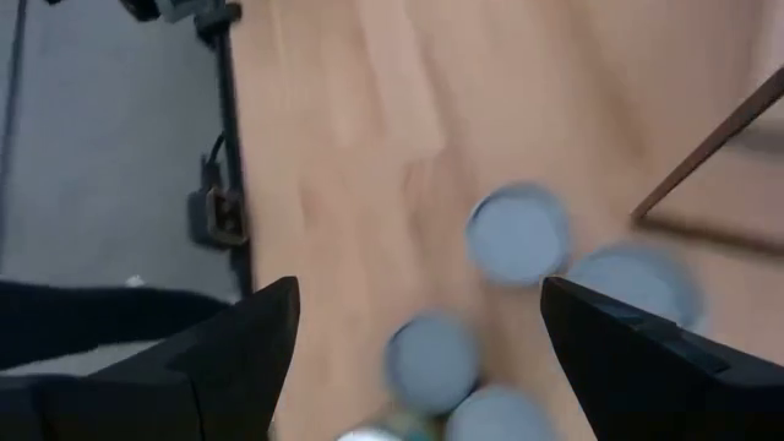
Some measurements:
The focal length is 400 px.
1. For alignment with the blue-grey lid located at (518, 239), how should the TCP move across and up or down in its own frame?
Right 7.1cm, down 4.2cm
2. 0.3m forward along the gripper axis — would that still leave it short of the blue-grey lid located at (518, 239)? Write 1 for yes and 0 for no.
0
